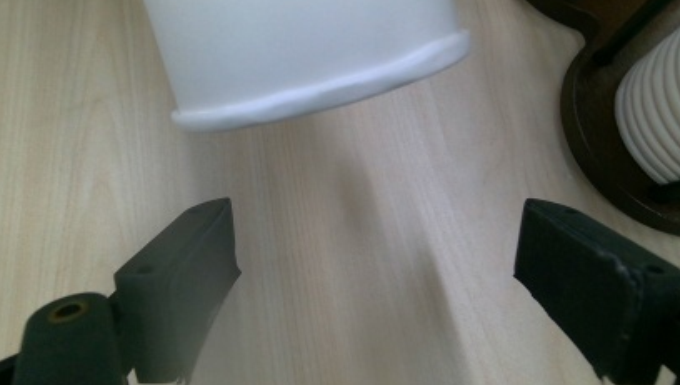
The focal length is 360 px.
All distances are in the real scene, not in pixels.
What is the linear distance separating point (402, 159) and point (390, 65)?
0.324 feet

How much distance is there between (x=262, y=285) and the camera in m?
0.15

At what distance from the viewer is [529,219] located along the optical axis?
0.263 feet

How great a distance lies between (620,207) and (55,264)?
243mm

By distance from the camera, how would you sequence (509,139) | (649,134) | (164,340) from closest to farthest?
(164,340) → (649,134) → (509,139)

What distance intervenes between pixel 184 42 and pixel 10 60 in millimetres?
183

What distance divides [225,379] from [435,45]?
0.14m

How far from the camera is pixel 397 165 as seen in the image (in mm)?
164

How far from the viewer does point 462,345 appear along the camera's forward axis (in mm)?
142

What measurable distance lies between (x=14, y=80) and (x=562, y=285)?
0.25 m

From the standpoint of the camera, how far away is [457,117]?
0.555 feet

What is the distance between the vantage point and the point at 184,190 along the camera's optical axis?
0.16 metres

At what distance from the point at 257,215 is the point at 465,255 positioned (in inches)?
3.58

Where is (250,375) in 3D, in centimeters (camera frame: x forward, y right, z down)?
(14.2, -3.5, 7.2)

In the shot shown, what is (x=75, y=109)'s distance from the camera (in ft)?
0.58

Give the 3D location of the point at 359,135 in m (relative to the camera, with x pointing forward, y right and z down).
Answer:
(0.169, 0.009, -0.026)

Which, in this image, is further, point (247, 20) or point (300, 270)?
point (300, 270)

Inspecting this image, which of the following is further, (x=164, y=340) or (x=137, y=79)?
(x=137, y=79)

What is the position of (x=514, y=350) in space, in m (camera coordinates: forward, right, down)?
(0.140, 0.068, 0.062)

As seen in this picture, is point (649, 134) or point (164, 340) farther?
point (649, 134)

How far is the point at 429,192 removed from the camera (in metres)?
0.16

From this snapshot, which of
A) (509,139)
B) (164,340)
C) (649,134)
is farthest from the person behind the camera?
(509,139)

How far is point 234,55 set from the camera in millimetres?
68
